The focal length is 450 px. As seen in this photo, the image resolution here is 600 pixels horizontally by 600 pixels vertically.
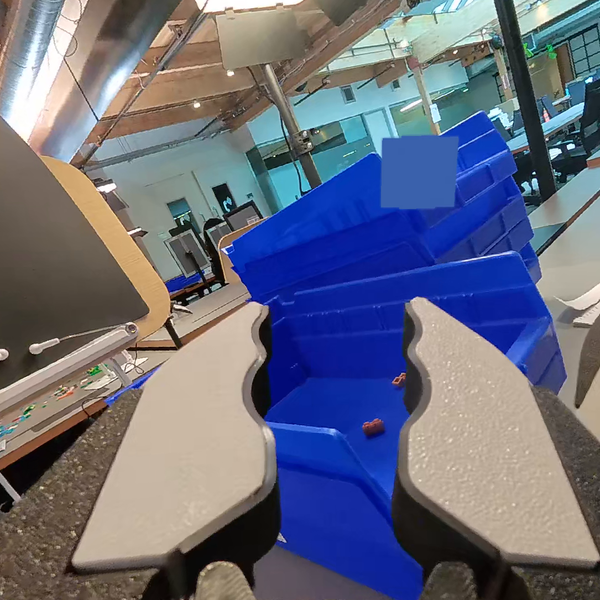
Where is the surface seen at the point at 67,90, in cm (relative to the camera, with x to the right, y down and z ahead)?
(-213.6, -190.0, 460.6)

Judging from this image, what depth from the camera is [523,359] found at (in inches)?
10.52

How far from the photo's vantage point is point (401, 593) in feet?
0.71

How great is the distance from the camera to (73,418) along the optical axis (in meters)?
1.49

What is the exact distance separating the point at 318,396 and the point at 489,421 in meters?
0.39

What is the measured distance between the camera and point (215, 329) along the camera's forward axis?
0.12 meters

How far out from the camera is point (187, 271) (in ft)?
11.43

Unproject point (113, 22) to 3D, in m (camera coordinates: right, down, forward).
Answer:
(-1.357, -2.019, 3.682)

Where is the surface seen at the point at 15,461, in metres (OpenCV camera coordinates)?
(-0.858, 0.507, 1.404)

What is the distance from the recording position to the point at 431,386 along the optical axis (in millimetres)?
89

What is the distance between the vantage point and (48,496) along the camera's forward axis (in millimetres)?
72

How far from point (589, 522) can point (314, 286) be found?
43.2 centimetres

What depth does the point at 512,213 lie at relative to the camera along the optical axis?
0.47 metres

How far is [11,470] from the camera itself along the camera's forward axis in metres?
1.45

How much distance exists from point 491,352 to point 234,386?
0.190ft
